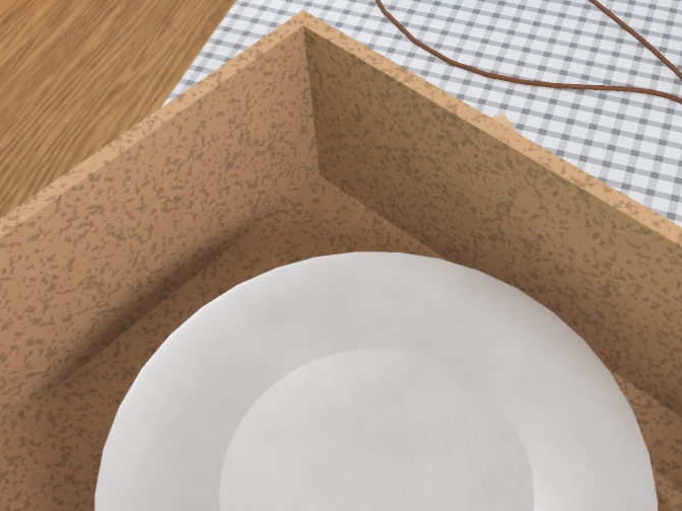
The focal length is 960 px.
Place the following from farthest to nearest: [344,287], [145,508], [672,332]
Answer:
[344,287]
[672,332]
[145,508]

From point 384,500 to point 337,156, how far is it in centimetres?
22.5

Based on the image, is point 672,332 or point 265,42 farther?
point 265,42

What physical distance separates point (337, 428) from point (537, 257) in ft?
0.450

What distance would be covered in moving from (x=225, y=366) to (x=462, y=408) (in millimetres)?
113

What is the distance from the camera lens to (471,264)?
53.9 centimetres

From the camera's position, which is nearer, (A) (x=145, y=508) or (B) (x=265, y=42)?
(A) (x=145, y=508)

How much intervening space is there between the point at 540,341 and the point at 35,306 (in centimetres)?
24.6

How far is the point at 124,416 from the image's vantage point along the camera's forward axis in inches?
17.24

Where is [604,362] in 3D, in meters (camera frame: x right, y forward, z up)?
(0.140, 0.505, -0.057)

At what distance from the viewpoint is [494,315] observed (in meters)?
0.471

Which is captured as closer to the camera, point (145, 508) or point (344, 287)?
point (145, 508)

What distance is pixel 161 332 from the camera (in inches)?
21.12

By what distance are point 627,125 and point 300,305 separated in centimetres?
27.5

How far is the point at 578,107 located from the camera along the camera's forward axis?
631 millimetres

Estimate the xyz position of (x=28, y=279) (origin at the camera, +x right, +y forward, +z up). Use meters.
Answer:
(-0.147, 0.459, -0.011)

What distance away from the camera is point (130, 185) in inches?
18.74

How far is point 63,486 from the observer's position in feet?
1.585

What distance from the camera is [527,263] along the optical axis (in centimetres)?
49.9

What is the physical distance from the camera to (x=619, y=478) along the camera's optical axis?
0.419 meters

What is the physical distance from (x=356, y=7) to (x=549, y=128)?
0.181 metres

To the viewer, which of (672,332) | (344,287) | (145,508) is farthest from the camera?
(344,287)

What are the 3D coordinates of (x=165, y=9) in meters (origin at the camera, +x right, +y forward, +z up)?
(-0.342, 1.893, 0.481)
